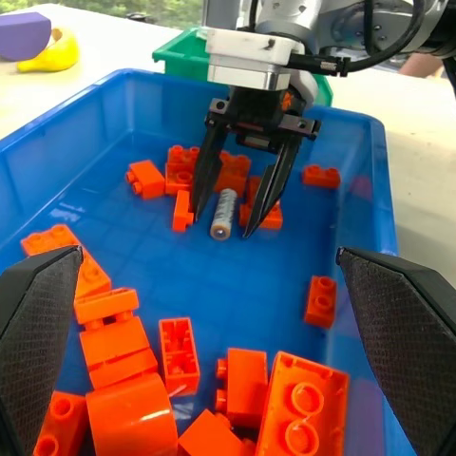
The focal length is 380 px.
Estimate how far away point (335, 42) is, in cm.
26.9
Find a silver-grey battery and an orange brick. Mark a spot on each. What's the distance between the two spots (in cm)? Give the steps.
Silver-grey battery: pixel (228, 197), depth ~ 27.7 cm
Orange brick: pixel (306, 404), depth ~ 15.3 cm
Difference in the image plane ~ 9.8 cm
Depth difference = 27.7 - 15.3 = 12.4 cm
Straight-line distance = sqrt(difference in the image plane**2 + depth difference**2) = sqrt(9.8**2 + 12.4**2) = 15.8 cm
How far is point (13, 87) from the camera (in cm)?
45.9
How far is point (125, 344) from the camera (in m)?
0.182
